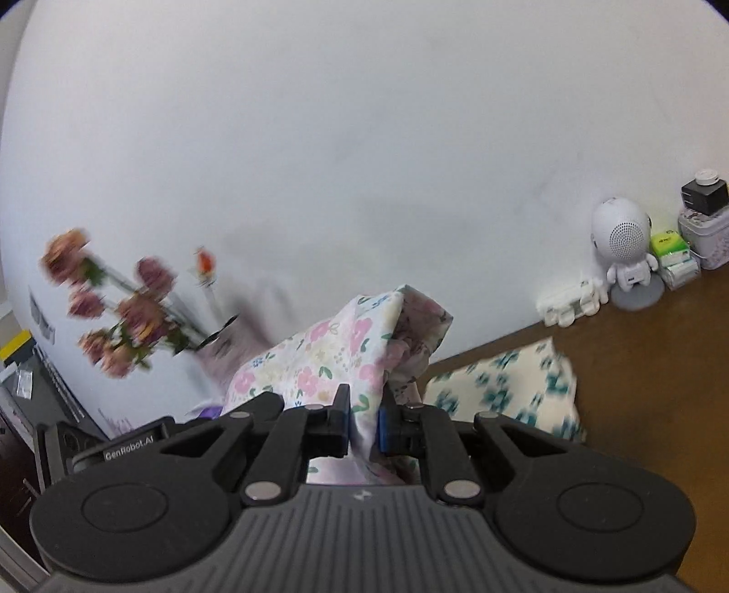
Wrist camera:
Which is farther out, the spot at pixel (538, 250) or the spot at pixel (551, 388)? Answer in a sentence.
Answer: The more distant is the spot at pixel (538, 250).
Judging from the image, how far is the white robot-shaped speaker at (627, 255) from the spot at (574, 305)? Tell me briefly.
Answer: Roughly 4.3 inches.
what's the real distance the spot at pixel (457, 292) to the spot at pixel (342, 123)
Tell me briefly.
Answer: Best guess: 11.6 inches.
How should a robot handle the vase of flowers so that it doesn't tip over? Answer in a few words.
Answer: Grip gently and keep upright
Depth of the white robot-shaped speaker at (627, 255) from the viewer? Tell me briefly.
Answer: Roughly 12.2 inches from the viewpoint.
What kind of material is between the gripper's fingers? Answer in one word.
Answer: Fabric
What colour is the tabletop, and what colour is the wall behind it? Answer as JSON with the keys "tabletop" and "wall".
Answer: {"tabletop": "brown", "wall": "white"}
